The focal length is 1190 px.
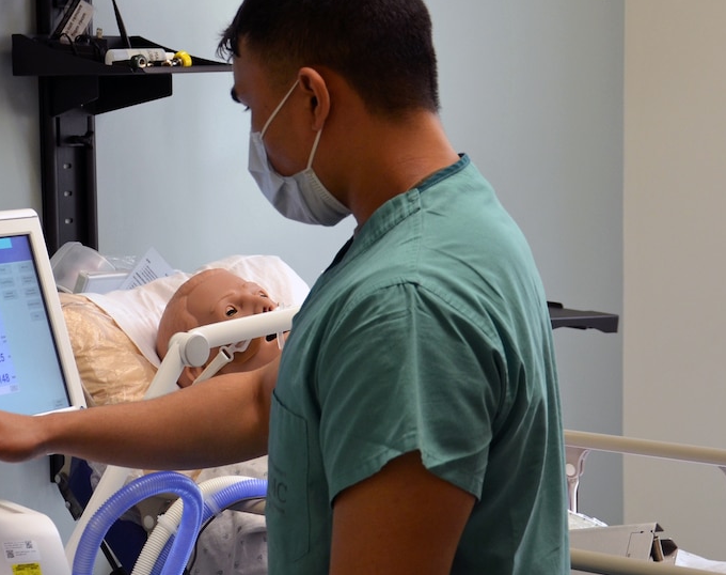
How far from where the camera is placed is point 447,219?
106 cm

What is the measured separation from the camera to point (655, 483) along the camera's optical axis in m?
4.17

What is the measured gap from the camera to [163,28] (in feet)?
9.59

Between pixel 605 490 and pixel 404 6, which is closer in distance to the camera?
pixel 404 6

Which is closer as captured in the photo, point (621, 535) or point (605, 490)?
point (621, 535)

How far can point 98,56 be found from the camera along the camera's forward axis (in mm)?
2448

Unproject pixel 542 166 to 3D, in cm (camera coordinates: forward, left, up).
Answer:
(391, -58, 39)

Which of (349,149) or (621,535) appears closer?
(349,149)

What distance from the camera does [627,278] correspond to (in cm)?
420

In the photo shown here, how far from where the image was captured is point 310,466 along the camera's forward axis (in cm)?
106

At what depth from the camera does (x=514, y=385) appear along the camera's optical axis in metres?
1.02

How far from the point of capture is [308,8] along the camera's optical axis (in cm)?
110

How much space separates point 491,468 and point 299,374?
0.19 m

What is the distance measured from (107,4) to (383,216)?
6.14 feet

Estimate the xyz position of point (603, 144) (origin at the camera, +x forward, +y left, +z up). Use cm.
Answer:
(411, -82, 48)

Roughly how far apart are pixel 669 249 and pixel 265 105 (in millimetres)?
3137

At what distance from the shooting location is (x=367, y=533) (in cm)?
95

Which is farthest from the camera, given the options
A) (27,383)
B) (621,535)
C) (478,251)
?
(621,535)

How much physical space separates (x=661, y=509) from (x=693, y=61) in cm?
152

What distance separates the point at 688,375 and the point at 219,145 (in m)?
1.88

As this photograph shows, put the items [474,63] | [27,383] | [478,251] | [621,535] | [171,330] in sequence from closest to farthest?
[478,251]
[27,383]
[621,535]
[171,330]
[474,63]

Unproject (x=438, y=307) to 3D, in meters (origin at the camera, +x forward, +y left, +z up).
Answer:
(0.97, -0.06, -0.02)

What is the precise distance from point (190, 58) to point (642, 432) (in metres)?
2.40
